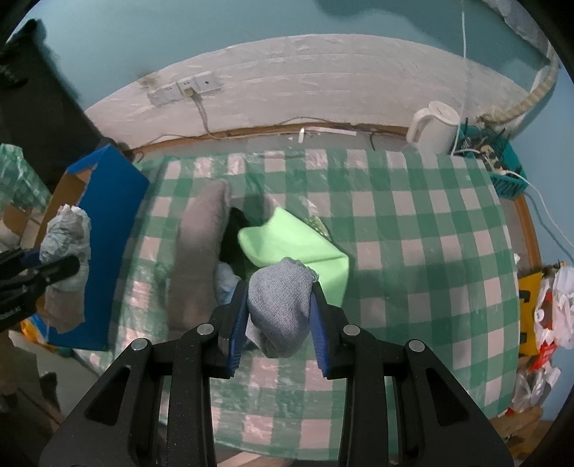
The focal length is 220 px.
**I'd like to know which is nearer the camera: the long grey sleeve-like cloth at [201, 244] or the rolled grey-blue sock at [278, 301].**
That would be the rolled grey-blue sock.

**I'd like to know which is nearer the camera: the white kettle at [435, 125] or the light green cloth at [290, 240].**
That would be the light green cloth.

**I'd like to know which is nearer the camera: the surface at [225, 116] or the blue-and-white bag at [225, 280].**
That would be the blue-and-white bag at [225, 280].

**I'd like to know which is nearer the camera: the surface at [169, 208] or the green checked tablecloth at [412, 223].**
That would be the green checked tablecloth at [412, 223].

**I'd like to know which is nearer the camera: the surface at [343, 226] or the surface at [163, 75].**
That would be the surface at [343, 226].

**I'd like to know which is nearer the camera: the surface at [183, 287] or the surface at [281, 61].**
That would be the surface at [183, 287].

**Depth estimate for the surface at [277, 422], please.**
About 17.6 cm from the camera.

**Please give distance of the light green cloth at [290, 240] from the long grey sleeve-like cloth at [201, 244].**
Somewhere around 10.4 cm.

